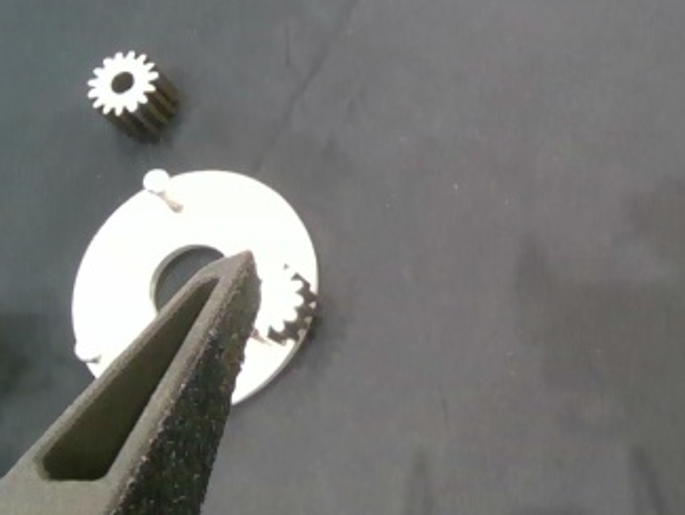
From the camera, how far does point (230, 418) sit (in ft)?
1.23

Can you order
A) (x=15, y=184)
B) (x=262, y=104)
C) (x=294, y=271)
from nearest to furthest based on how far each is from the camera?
1. (x=294, y=271)
2. (x=262, y=104)
3. (x=15, y=184)

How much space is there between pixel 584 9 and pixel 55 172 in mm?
337

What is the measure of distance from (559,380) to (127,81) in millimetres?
308

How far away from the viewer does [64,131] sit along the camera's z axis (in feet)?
1.54

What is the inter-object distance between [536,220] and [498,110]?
7.2cm

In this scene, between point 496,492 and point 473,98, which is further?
point 473,98

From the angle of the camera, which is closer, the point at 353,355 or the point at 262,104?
the point at 353,355

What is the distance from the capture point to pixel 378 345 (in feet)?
1.20

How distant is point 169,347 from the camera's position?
10.3cm

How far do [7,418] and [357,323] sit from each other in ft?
0.67

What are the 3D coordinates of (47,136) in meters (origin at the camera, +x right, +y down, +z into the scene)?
(-0.181, -0.075, 0.471)

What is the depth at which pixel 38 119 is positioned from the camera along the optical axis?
477 millimetres

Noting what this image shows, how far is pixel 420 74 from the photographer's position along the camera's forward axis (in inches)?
16.27

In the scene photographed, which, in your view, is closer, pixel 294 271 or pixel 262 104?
pixel 294 271

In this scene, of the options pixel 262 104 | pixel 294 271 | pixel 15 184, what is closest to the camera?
pixel 294 271

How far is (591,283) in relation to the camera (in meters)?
0.34

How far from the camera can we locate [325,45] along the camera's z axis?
17.25 inches

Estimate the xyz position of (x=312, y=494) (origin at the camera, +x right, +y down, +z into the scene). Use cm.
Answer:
(-1.4, 12.1, 34.8)

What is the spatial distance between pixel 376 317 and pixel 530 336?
83 mm

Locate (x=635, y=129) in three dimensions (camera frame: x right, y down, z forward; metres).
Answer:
(0.163, -0.072, 0.365)

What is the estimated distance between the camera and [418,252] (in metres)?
0.38

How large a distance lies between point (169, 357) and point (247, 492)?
28.0 cm
